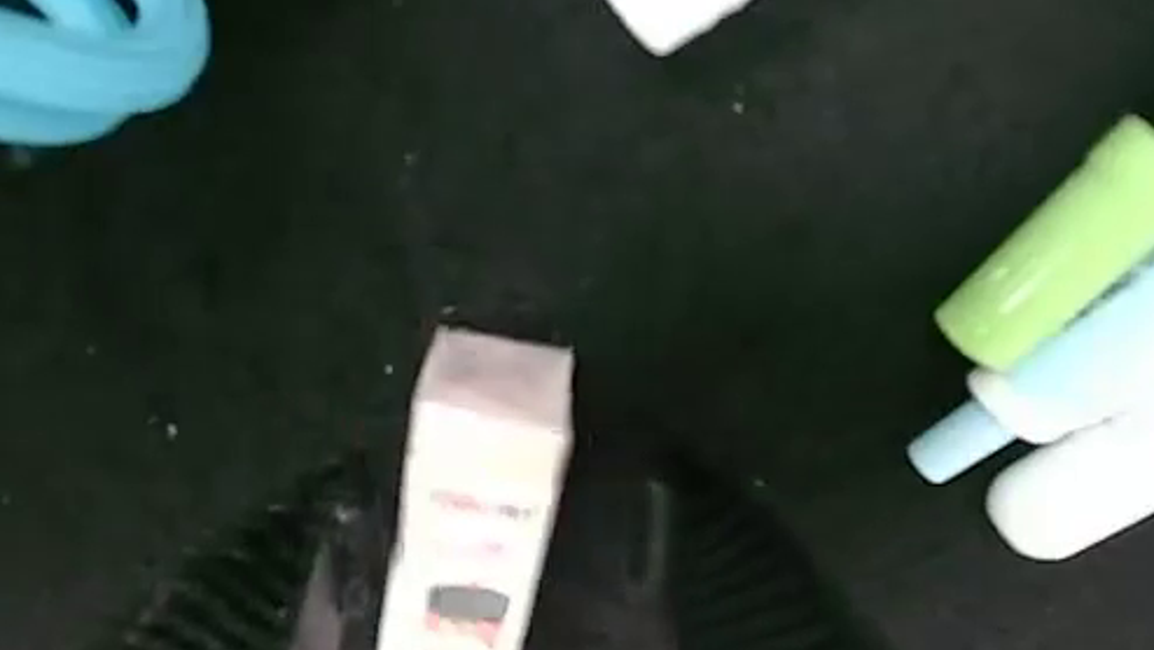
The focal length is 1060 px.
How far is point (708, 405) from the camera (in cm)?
12.2
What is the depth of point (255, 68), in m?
0.106
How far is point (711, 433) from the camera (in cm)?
12.4
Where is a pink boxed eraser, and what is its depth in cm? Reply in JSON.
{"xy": [473, 592], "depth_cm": 12.1}
